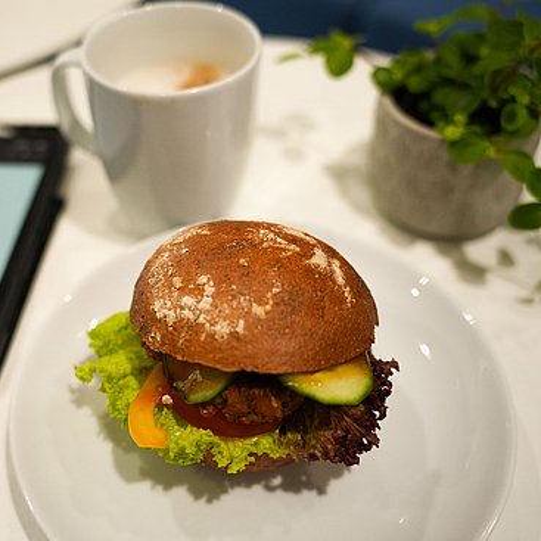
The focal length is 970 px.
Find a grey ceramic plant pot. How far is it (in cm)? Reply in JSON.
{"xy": [434, 182], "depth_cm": 52.0}
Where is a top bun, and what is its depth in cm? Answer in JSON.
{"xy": [252, 298], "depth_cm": 40.9}
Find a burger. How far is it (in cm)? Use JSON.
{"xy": [243, 351], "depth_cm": 40.0}
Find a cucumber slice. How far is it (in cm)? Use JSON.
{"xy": [335, 382], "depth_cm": 40.7}
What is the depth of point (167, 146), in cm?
51.3
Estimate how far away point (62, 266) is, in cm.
55.0
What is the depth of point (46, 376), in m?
0.47
